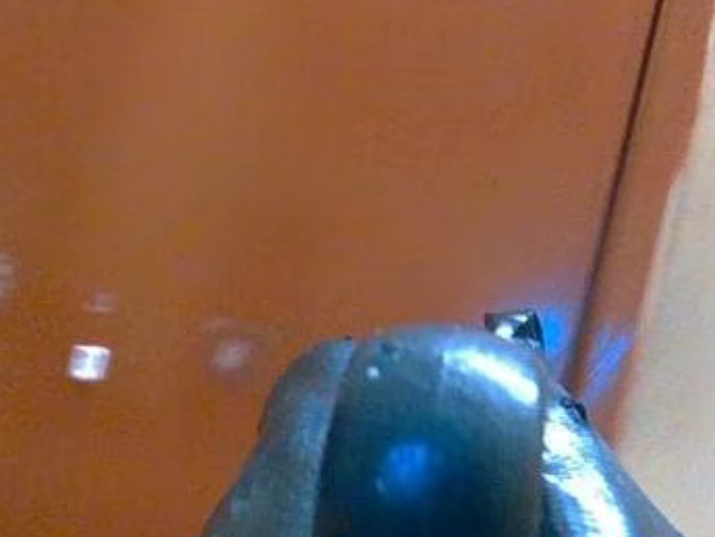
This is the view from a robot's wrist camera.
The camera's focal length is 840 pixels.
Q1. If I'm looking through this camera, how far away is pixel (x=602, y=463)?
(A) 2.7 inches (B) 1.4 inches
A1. A

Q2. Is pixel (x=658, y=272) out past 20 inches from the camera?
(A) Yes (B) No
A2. A

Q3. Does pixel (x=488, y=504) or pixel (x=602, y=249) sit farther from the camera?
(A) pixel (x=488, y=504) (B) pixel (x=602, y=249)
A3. B

